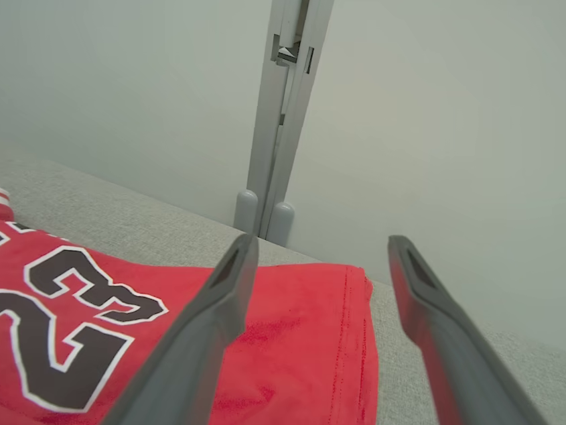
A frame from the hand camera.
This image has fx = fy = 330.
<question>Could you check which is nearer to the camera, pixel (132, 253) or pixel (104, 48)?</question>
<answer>Pixel (132, 253).</answer>
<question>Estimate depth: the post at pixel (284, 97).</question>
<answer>51.8 centimeters.</answer>
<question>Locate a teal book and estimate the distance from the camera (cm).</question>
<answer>Not in this picture.</answer>
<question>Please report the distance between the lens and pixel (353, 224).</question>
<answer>59.5 centimeters.</answer>
